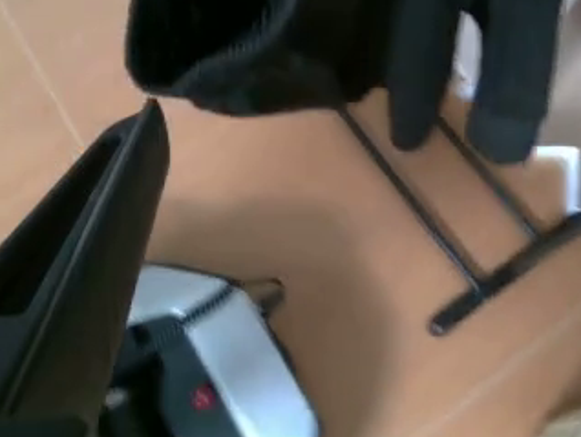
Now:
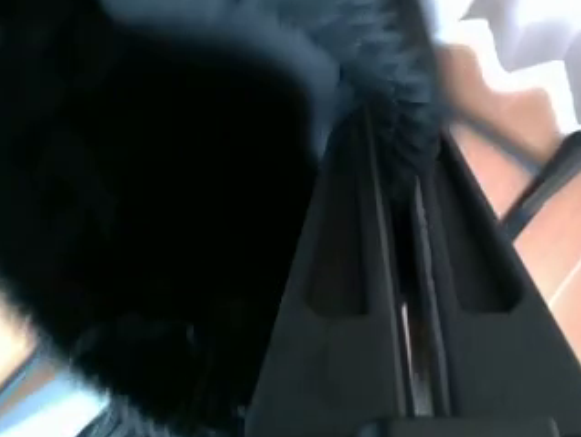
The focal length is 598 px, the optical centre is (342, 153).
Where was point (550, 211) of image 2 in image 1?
[537, 275]
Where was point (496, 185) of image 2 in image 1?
[494, 240]
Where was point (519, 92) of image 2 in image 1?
[536, 164]
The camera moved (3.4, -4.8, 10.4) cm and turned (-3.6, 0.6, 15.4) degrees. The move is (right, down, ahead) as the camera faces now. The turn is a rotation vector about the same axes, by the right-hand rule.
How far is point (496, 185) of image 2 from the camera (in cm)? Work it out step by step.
Same point in image 1: (494, 240)
Lens distortion: small
With the camera's turn undone = (494, 240) rotated by (3.6, -0.6, -15.4) degrees = (499, 160)
Disparity in y = 160 - 185 = -25 px
Pixels from centre = 160 - 153 = 7 px
Depth = (focal length * move down - pixels from centre * move ahead) / disparity = (598 * (-4.8) - 7 * 10.4) / (-25) = (-2870.4 - 72.8) / (-25) = -2943.2 / (-25) = 117.7 cm
